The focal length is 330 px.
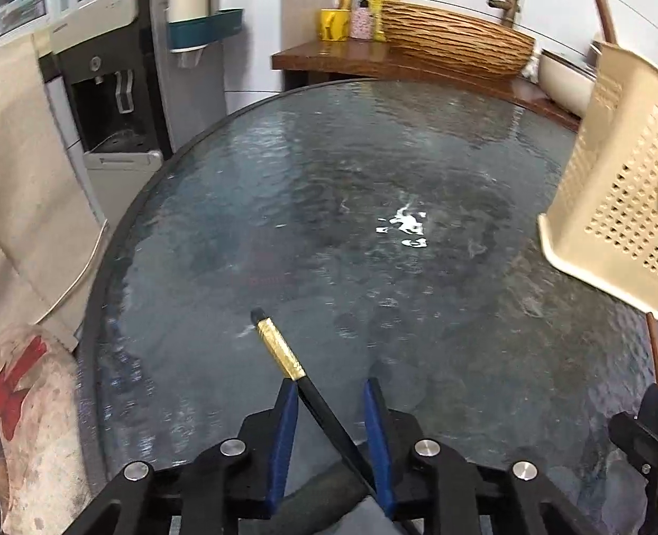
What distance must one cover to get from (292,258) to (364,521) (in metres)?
0.136

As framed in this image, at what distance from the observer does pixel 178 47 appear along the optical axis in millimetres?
479

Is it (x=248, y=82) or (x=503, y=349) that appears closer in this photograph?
(x=503, y=349)

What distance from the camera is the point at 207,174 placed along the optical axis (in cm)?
24.2

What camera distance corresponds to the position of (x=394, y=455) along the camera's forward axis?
72 mm

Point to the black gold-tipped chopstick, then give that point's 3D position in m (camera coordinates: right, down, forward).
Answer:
(311, 398), at (-0.007, 0.053, 0.125)

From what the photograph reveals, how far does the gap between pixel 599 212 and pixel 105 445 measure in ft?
0.950

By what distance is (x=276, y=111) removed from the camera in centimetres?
33.6

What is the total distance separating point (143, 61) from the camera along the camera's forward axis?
1.495 ft

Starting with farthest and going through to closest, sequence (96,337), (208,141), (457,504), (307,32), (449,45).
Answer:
(307,32), (449,45), (208,141), (96,337), (457,504)

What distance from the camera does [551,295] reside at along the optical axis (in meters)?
0.170

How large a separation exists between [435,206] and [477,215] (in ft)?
0.107

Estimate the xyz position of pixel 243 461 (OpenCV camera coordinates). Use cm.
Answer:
(-2.2, 4.8, 7.0)

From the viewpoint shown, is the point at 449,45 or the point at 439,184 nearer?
the point at 439,184

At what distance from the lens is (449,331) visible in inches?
5.95

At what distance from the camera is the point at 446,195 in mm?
232

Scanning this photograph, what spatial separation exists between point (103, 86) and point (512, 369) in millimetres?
860

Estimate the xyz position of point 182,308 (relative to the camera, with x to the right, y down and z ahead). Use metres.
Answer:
(-0.076, 0.020, 0.155)
